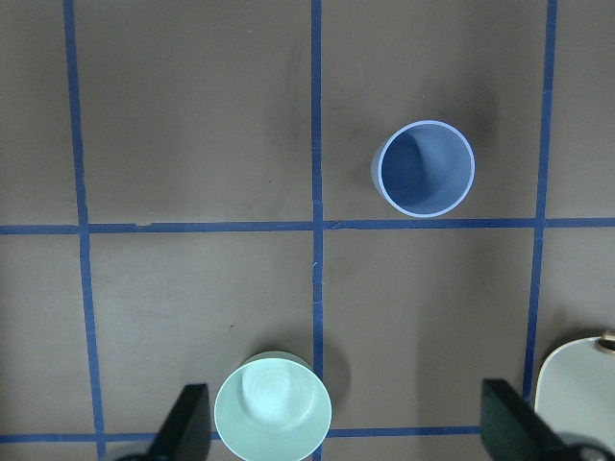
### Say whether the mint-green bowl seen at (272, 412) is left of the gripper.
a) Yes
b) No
a)

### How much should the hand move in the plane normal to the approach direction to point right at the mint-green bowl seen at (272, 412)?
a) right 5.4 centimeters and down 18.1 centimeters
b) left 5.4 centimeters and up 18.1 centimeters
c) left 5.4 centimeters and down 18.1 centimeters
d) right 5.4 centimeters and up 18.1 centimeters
c)

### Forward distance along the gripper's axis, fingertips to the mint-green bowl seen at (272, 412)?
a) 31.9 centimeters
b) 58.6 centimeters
a)

